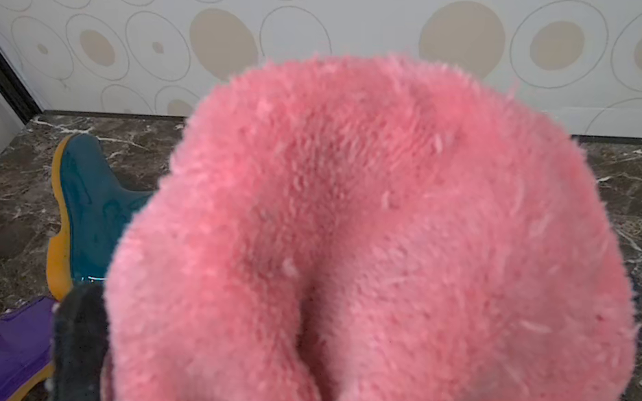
Tell me whether pixel <476, 287> is closer to the camera than pixel <83, 247>. Reply YES or NO. YES.
Depth estimate for pixel <346, 290>, please. About 74 millimetres.
Which of pixel <250, 164> and pixel <125, 184> is the camera farther from? Pixel <125, 184>.
How far away does pixel <545, 92> sit from the point where this was shot? About 621 millimetres.
Let me know the depth of pixel <133, 159>. About 720 millimetres.
What distance is there between pixel <125, 184> and pixel <545, 92>? About 593 millimetres.
